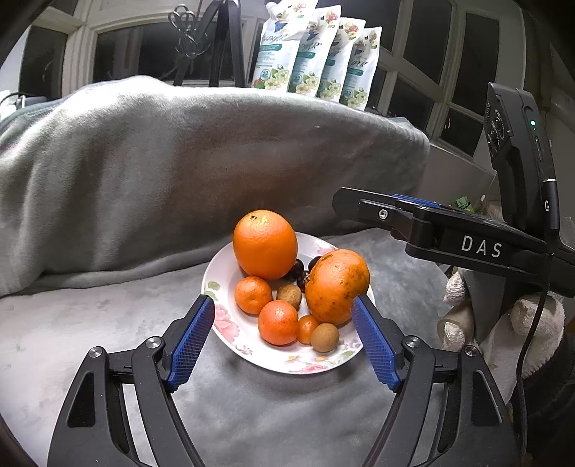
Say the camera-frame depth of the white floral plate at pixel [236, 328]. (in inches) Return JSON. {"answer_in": 7.2}
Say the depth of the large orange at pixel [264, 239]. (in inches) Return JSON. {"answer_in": 7.7}
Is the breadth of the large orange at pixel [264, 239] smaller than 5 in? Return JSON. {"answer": true}
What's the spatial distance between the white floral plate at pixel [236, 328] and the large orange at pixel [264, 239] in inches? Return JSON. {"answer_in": 3.3}
